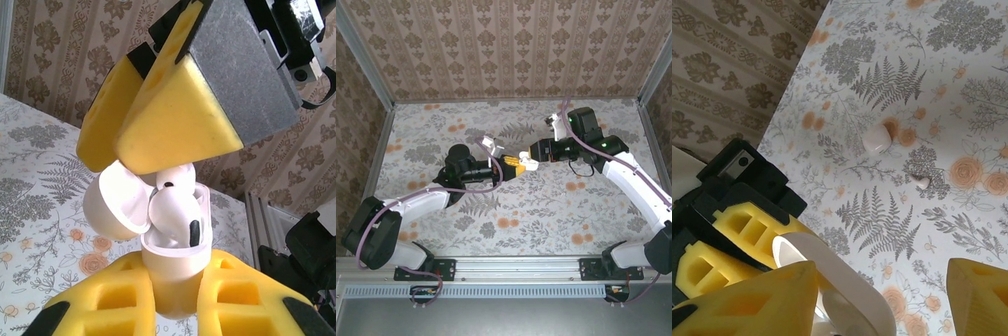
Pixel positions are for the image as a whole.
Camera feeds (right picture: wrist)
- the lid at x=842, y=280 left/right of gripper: Left.
